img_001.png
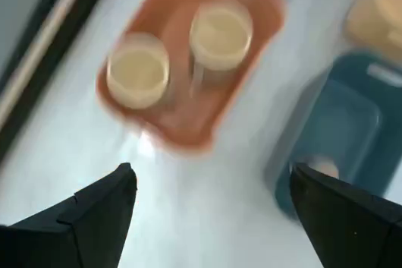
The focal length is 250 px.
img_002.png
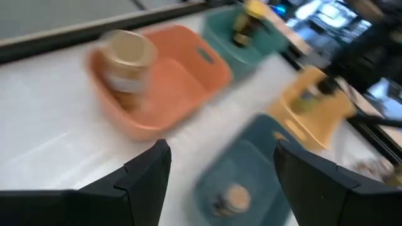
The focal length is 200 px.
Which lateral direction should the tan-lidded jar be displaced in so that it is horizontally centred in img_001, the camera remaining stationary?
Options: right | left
right
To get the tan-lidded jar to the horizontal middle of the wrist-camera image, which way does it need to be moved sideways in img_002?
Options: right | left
right
